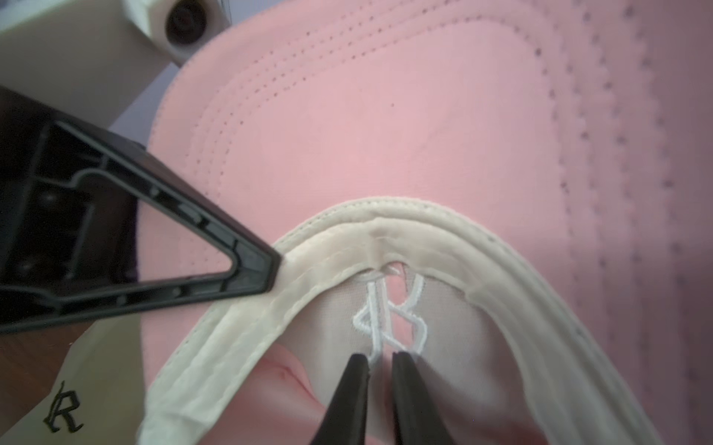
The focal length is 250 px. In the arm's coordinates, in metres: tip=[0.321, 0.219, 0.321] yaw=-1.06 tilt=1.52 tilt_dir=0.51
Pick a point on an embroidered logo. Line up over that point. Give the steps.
Embroidered logo: pixel (389, 312)
Where the gripper would land: (370, 365)
Error right in the image: about 0.005 m
Error up in the image: about 0.006 m
Image right, in the arm's axes = (cos(yaw), sin(yaw)) = (cos(-1.06), sin(-1.06)) = (0.489, -0.872)
Image up, in the arm's axes = (-sin(yaw), cos(yaw)) = (0.872, 0.489)
Move = error right * image right + error up * image up = 0.005 * (0.489, -0.872) + 0.006 * (0.872, 0.489) = (0.008, -0.001) m
Goal = tip + move = (0.321, 0.219) + (0.008, -0.001) = (0.329, 0.218) m
Distance to move = sqrt(0.008^2 + (-0.001)^2) = 0.008 m
Lined up to begin with (within 0.02 m)? 0.008 < 0.02, so yes
